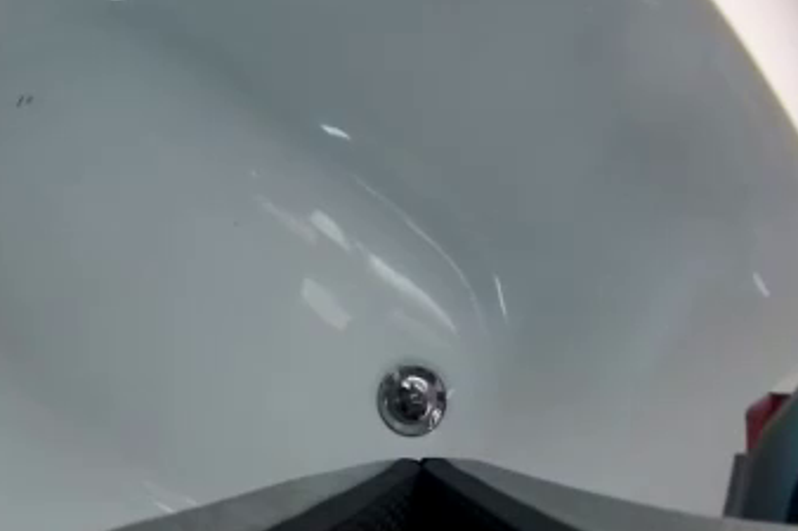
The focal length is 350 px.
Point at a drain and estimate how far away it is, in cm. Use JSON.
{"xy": [411, 392], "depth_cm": 32.9}
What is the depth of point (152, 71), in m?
0.292
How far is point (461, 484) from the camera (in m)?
0.089
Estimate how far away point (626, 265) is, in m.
0.293
